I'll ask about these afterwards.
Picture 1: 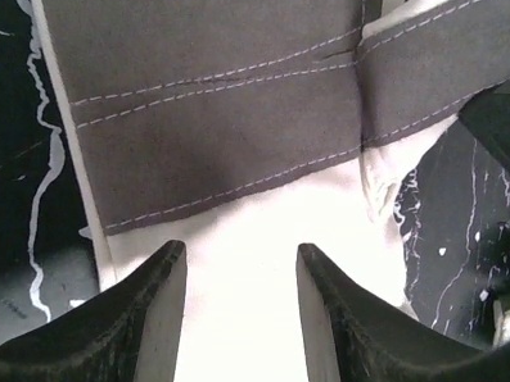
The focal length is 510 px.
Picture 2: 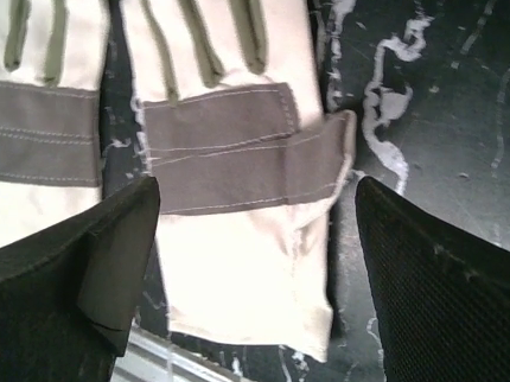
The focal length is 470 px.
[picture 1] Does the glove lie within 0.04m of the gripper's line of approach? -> Yes.
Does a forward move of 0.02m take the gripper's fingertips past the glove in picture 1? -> No.
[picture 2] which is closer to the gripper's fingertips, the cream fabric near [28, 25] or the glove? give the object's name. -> The glove.
